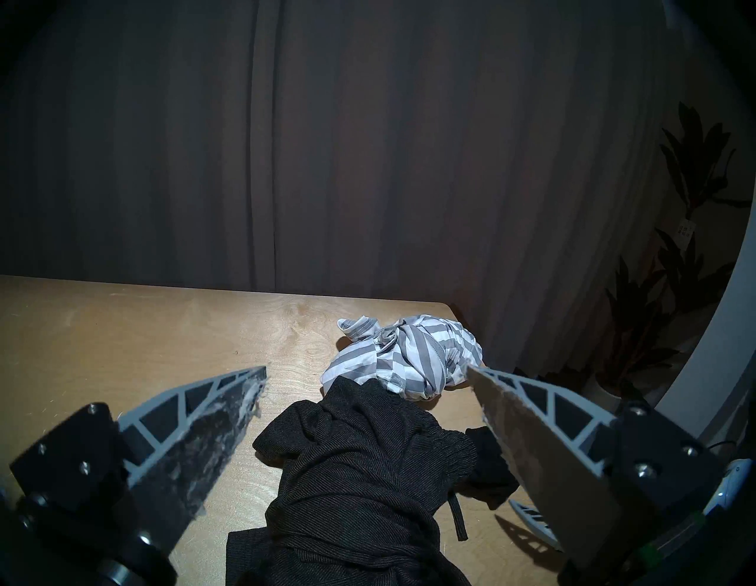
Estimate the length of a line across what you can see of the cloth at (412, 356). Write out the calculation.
Physical span ≈ 21.5 cm
Edge pixels: (341, 350), (482, 362)
Span in pixels = sqrt((482 - 341)^2 + (362 - 350)^2) = 142 px
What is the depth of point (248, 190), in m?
0.927
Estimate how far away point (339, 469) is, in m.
0.208
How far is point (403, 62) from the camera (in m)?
0.832
